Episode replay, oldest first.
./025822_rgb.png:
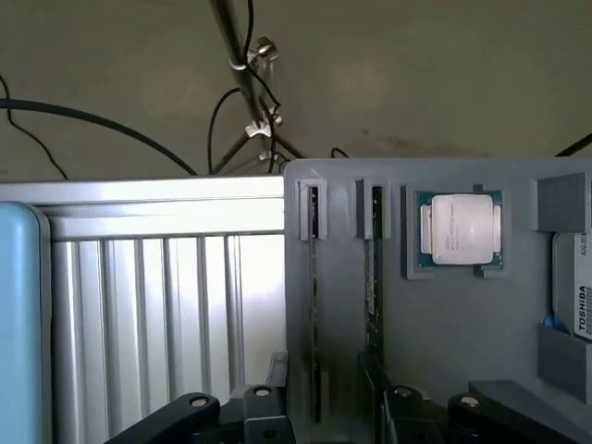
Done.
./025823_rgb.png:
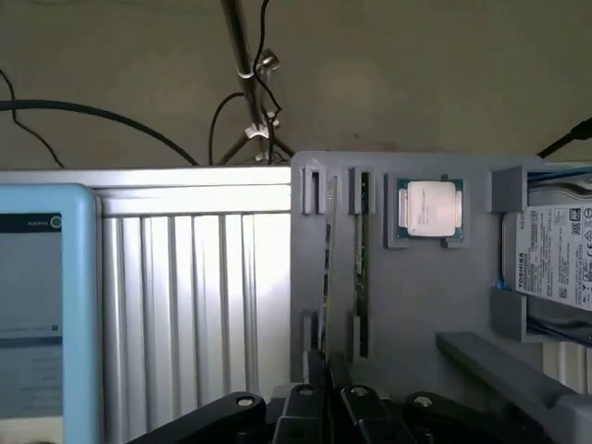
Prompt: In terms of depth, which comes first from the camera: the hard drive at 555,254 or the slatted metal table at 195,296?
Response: hard drive

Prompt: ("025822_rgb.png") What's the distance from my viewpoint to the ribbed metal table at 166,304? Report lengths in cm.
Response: 23

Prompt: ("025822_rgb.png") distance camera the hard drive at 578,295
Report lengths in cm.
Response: 21

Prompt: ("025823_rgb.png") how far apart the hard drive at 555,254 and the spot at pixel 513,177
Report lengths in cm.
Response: 6

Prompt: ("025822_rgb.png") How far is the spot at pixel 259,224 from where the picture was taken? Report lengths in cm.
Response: 23

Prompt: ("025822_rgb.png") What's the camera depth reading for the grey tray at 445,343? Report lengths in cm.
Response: 23

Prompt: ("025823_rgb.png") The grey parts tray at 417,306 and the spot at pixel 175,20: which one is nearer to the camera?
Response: grey parts tray at 417,306

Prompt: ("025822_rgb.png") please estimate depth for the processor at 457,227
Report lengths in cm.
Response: 22

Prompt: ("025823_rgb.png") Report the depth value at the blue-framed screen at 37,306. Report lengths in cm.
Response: 25

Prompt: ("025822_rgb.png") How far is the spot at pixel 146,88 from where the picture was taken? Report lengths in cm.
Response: 107

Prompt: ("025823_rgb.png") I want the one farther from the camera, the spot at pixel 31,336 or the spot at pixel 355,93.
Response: spot at pixel 355,93

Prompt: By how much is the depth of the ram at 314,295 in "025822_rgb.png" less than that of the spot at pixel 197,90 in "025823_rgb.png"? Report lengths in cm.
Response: 91

